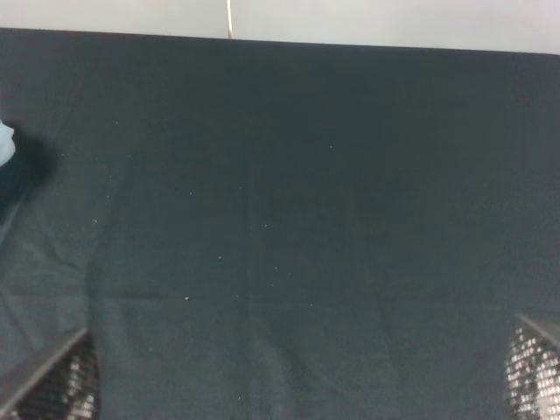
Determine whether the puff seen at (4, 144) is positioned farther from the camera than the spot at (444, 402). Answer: Yes.
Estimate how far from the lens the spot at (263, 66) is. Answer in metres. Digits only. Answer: 0.611
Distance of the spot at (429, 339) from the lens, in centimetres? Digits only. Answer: 39.5
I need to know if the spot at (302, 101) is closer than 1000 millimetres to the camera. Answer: Yes.
